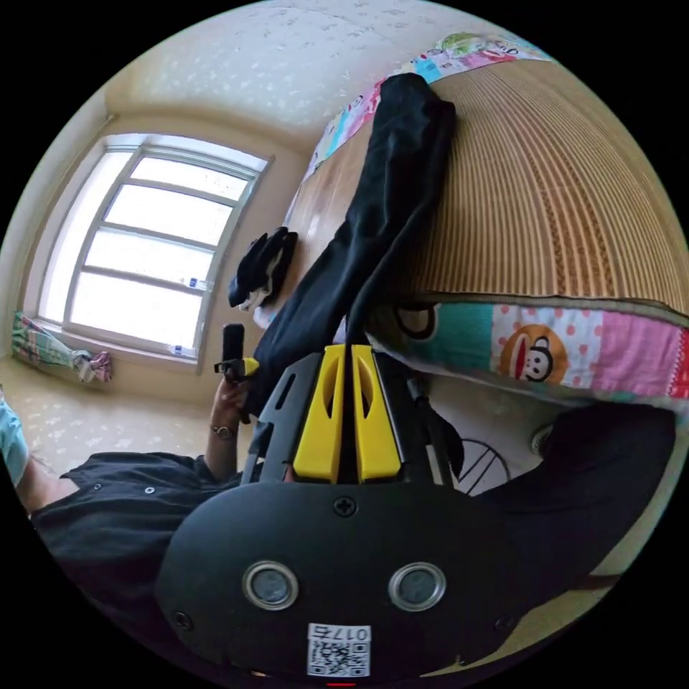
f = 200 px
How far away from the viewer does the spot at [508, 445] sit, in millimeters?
Around 494 millimeters.
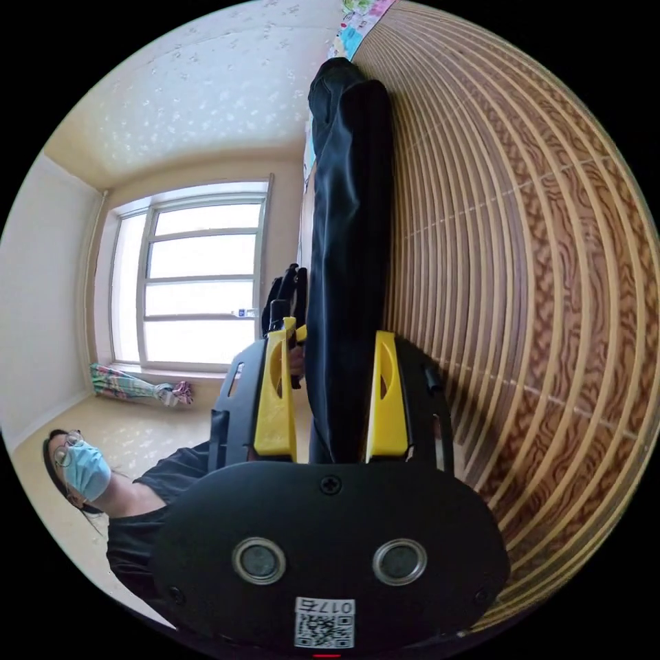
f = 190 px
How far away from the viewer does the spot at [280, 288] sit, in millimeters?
Around 718 millimeters.
